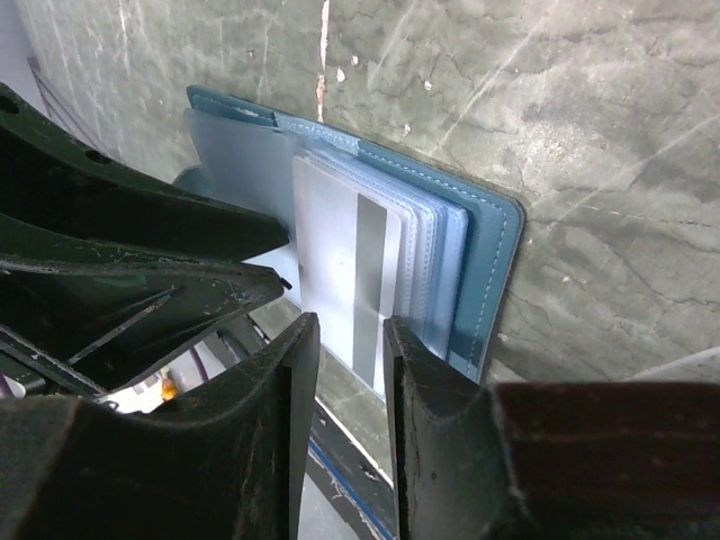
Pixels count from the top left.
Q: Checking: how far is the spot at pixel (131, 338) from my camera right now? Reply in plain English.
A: The distance between the lens and the spot at pixel (131, 338) is 16.9 centimeters.
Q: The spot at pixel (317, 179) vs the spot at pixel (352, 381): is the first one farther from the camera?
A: Nope
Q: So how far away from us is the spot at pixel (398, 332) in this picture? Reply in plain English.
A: From the lens, the spot at pixel (398, 332) is about 11.9 centimeters away.
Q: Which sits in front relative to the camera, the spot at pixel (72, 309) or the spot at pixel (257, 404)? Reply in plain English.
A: Comparing the spot at pixel (72, 309) with the spot at pixel (257, 404), the nearer to the camera is the spot at pixel (257, 404).
